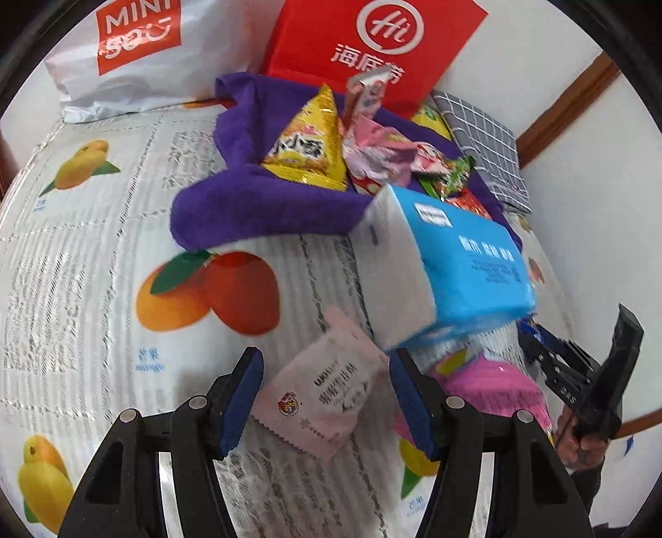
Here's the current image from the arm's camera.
[request] I'd like the distance from the camera to the spot at (170, 109). No need to be exact.
[reply] ~18 cm.
[request] Verify: the spot at (509, 138) has smaller depth from the camera than the spot at (469, 381). Answer yes or no.
[reply] No.
[request] What's the extra depth of the spot at (345, 114) beyond the spot at (503, 373)? No need to be exact.
[reply] ~3 cm.
[request] 9 cm: is the spot at (272, 250) farther than that from the camera? Answer yes or no.
[reply] Yes.
[request] How far is the spot at (309, 264) from where the picture was taken? No need to be exact.
[reply] ~16 cm.
[request] Find the real distance, not the image one, between the spot at (503, 373) and the spot at (170, 109). No need to be exact.
[reply] ~37 cm.
